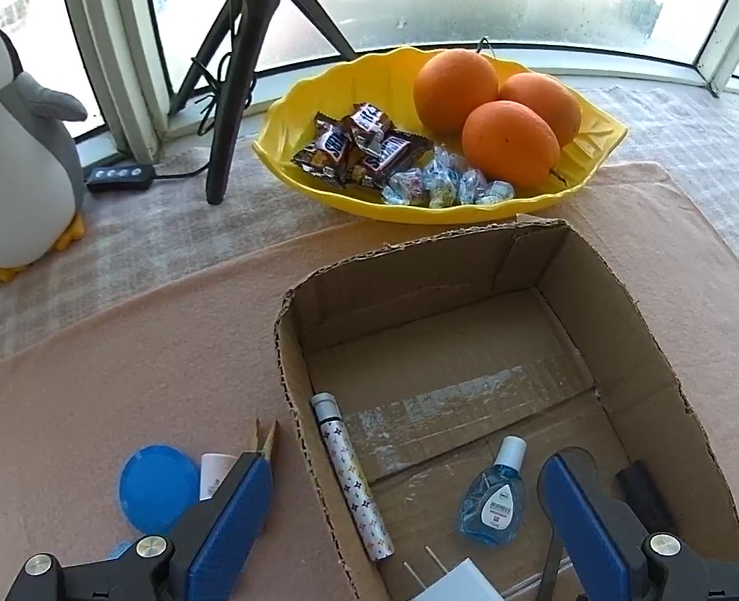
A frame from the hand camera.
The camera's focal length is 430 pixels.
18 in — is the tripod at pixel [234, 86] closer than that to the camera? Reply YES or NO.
YES
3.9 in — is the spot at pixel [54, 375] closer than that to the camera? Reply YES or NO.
NO
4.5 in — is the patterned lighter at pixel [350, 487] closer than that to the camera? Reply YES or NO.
NO
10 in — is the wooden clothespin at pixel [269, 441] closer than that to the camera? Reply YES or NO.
YES
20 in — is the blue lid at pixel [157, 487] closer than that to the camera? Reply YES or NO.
YES
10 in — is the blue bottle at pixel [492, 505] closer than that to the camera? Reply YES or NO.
YES
